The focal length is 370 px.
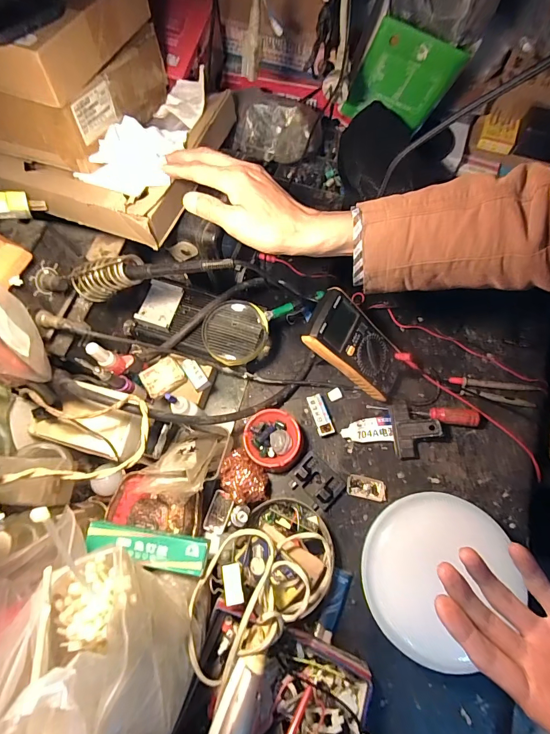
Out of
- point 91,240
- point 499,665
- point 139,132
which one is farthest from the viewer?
point 91,240

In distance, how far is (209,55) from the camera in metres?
0.543

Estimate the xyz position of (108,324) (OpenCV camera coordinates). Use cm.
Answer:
(-24.4, -6.3, 53.5)

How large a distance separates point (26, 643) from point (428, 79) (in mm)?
714

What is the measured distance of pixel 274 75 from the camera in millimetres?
603

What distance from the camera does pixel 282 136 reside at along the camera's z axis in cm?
54.4

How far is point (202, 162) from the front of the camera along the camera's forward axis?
1.225ft

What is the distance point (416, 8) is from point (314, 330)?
1.341 feet

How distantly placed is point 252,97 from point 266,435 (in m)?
0.498

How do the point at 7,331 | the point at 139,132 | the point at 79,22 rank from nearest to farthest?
the point at 7,331, the point at 79,22, the point at 139,132

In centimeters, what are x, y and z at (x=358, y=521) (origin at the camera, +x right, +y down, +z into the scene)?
(11.5, 21.3, 50.5)

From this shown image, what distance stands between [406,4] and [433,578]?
0.681m

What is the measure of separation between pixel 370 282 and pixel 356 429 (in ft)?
0.753

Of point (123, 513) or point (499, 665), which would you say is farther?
point (123, 513)

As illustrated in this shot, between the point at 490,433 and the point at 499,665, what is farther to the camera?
the point at 490,433

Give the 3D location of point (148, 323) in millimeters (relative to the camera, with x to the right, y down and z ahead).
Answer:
(-186, -65, 537)

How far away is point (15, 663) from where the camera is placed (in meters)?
0.219

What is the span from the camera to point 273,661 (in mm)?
426

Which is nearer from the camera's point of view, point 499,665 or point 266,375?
point 499,665

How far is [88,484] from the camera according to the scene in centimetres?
51.6

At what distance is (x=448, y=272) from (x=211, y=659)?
51.9 cm

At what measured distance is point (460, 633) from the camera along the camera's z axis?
26.2cm

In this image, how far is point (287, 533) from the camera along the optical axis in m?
0.483
